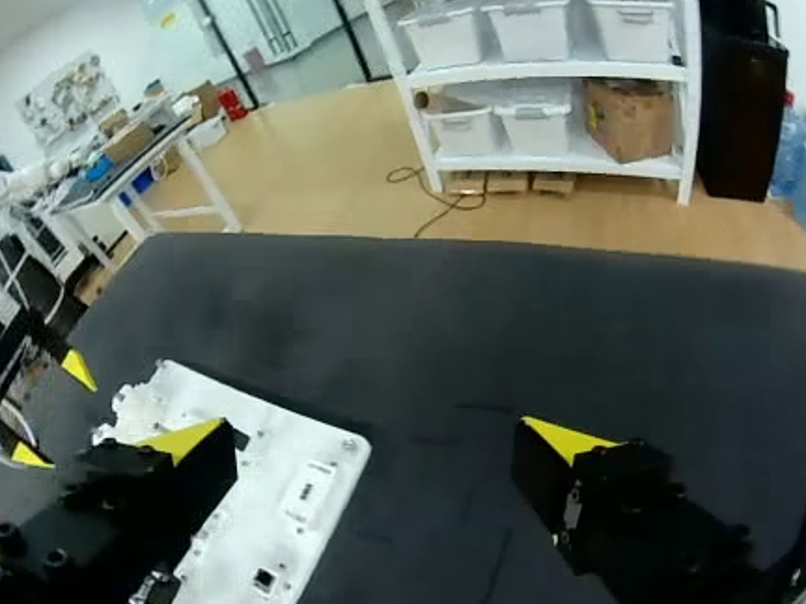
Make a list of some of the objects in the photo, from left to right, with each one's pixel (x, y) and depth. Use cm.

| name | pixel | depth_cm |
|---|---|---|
| brown cardboard box | [131, 140] | 158.4 |
| brown cardboard box | [206, 94] | 320.1 |
| white storage bin | [461, 129] | 147.3 |
| brown cardboard box | [469, 183] | 164.2 |
| brown cardboard box | [497, 181] | 157.2 |
| white storage bin | [536, 122] | 132.7 |
| brown cardboard box | [555, 183] | 143.5 |
| white metal shelf | [584, 155] | 135.2 |
| white metal shelf | [588, 64] | 103.6 |
| brown cardboard box | [631, 120] | 112.1 |

